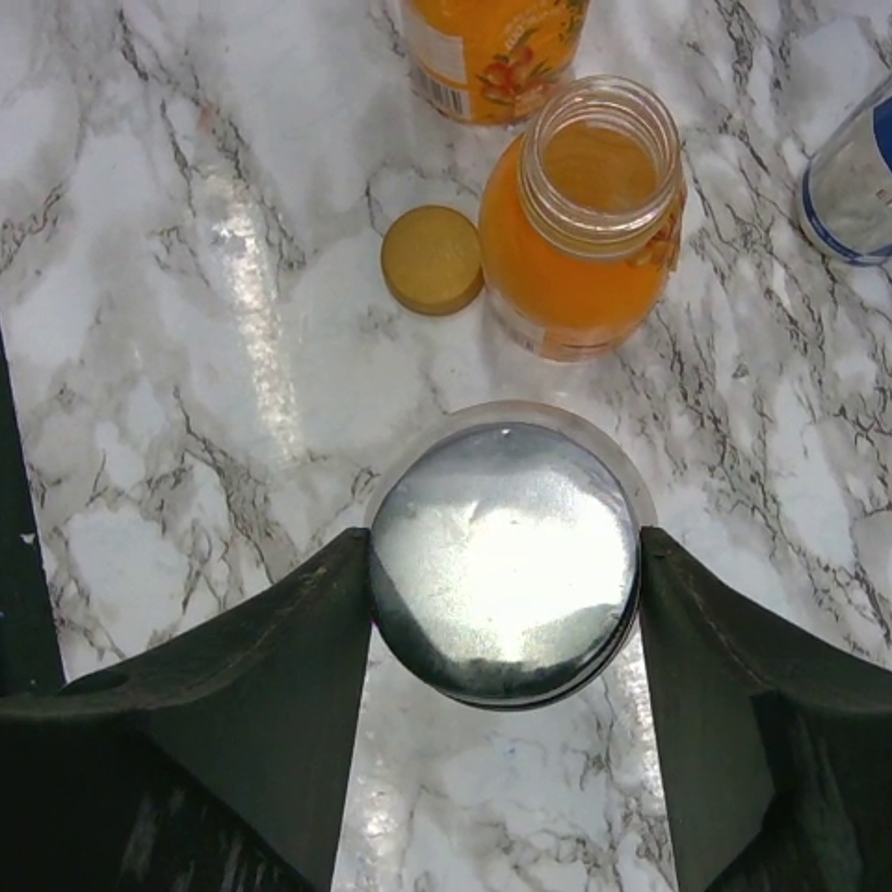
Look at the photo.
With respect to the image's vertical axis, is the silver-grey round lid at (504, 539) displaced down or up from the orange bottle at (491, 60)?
down
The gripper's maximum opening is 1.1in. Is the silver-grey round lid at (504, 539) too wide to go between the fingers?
yes
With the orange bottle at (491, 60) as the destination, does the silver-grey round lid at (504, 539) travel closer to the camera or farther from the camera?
farther
